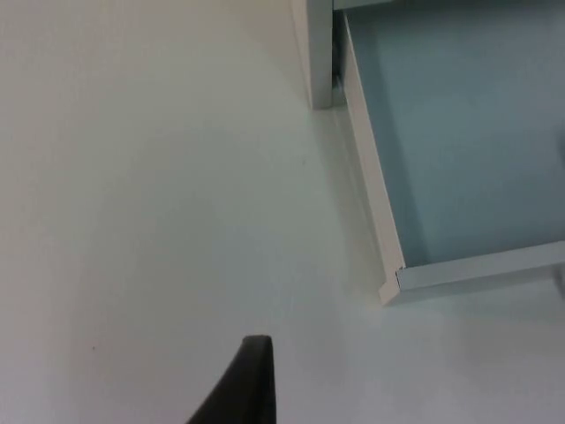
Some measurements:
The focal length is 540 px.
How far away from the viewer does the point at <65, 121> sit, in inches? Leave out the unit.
16.9
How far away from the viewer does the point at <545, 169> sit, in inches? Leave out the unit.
15.0
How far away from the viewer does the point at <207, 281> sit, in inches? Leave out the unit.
14.5
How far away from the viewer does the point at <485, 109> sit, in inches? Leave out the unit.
15.8
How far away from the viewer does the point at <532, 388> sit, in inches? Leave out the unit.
12.9
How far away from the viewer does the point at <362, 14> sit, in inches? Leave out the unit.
16.5
